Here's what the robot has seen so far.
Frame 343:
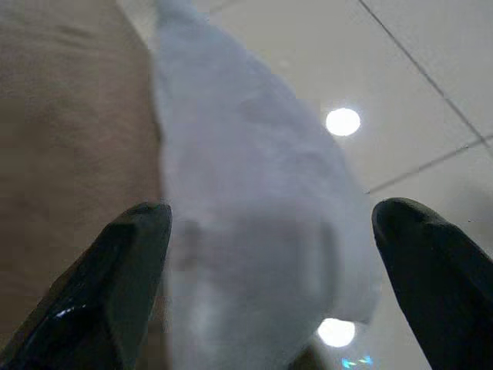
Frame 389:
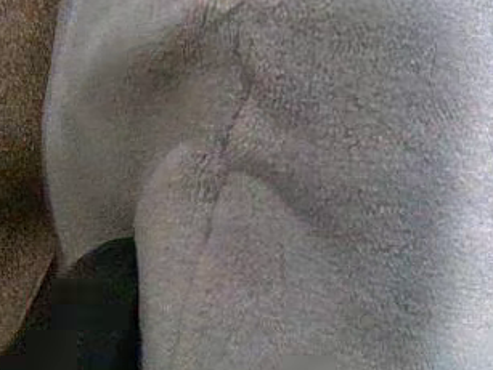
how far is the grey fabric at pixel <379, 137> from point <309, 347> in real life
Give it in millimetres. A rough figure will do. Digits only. 22
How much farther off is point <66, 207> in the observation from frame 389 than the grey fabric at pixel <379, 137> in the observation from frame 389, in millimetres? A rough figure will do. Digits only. 45
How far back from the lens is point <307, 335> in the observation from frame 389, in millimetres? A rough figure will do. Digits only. 66
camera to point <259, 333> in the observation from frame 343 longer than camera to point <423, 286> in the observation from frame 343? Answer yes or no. Yes
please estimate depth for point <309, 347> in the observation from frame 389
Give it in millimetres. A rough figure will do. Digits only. 66
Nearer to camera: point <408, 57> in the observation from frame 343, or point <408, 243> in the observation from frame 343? point <408, 243> in the observation from frame 343
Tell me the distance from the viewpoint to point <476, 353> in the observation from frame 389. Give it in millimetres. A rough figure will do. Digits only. 70
